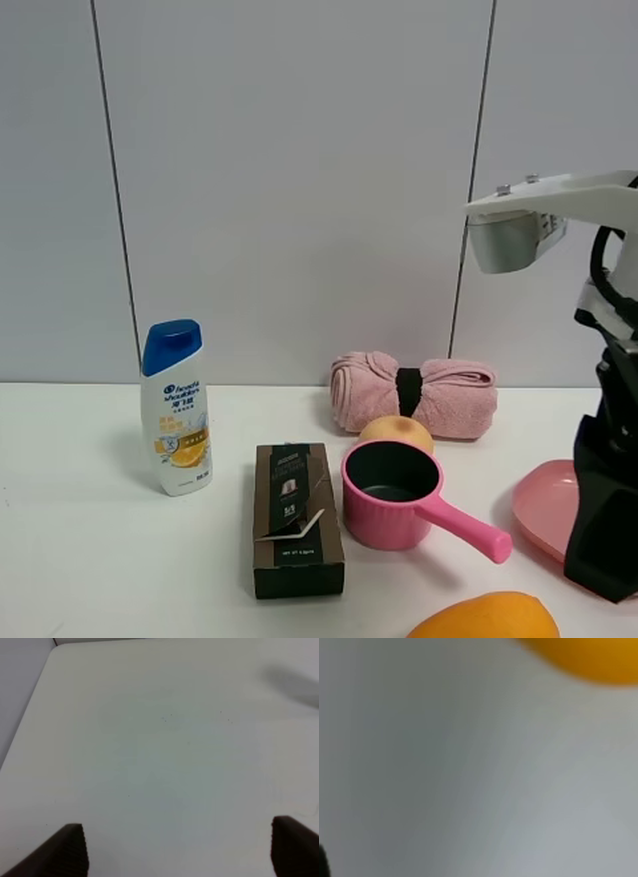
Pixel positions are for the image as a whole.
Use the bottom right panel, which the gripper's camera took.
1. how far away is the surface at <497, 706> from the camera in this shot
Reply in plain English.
The estimated depth of the surface at <497, 706> from the camera is 30.5 cm.
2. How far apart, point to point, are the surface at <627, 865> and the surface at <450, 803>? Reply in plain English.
A straight line from the surface at <627, 865> to the surface at <450, 803> would be 8.2 cm long.
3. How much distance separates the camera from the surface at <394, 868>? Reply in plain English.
From the lens, the surface at <394, 868> is about 32.5 cm away.
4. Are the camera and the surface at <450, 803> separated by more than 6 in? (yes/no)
yes
